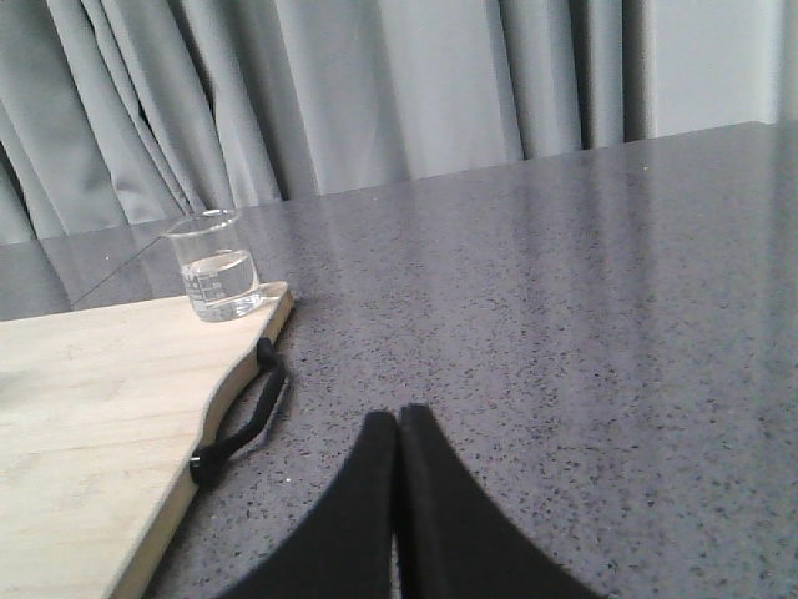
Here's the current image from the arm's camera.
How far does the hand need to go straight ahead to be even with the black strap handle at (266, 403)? 15.5 cm
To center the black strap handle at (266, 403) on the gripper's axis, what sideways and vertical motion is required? left 6.4 cm, down 8.4 cm
